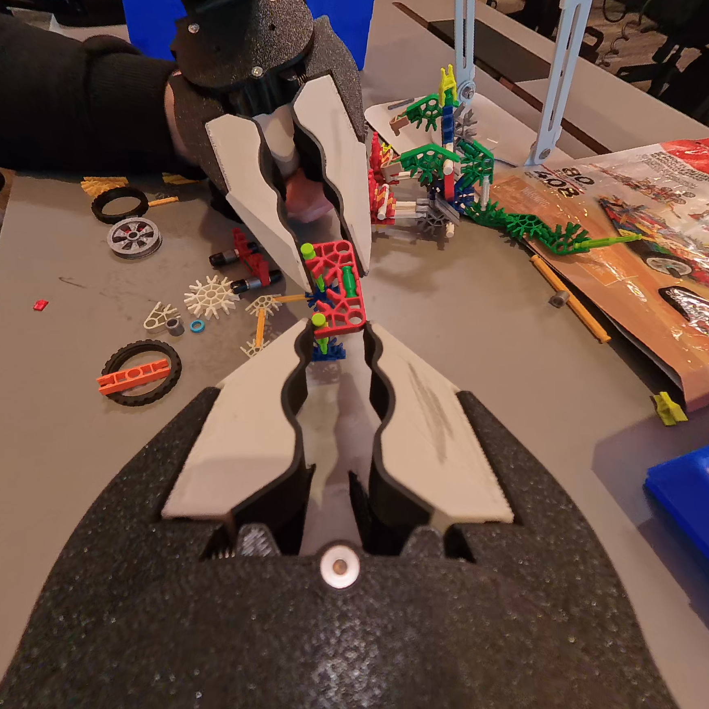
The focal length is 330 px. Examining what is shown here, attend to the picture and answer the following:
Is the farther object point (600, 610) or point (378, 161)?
point (378, 161)

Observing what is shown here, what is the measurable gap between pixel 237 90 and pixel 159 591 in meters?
0.209

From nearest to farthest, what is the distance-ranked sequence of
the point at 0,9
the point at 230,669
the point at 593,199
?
the point at 230,669
the point at 593,199
the point at 0,9

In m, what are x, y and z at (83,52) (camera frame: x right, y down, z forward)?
(-0.207, -0.229, 0.243)

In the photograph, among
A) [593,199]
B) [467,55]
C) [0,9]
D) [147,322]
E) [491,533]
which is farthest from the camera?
[0,9]

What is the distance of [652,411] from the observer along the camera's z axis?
211 millimetres

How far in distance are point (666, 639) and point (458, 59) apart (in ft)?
1.617

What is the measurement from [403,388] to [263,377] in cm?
4.2

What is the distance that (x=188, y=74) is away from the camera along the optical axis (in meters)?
0.164

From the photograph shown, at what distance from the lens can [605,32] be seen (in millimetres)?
2185

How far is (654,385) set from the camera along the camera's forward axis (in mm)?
221

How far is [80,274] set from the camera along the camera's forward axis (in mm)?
242

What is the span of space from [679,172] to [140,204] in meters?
0.527

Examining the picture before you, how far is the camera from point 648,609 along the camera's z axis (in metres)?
0.156

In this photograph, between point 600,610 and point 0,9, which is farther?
point 0,9

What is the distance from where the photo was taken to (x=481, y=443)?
0.079 meters

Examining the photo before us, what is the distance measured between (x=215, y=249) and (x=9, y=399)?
16.5cm

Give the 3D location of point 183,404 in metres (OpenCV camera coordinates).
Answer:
(-0.104, 0.031, 0.194)

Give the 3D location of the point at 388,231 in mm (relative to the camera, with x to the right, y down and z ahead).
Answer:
(28, -107, 288)

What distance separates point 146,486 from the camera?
0.214 feet

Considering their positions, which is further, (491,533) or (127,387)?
(127,387)

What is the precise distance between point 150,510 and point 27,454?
0.181m

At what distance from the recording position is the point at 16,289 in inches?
9.08
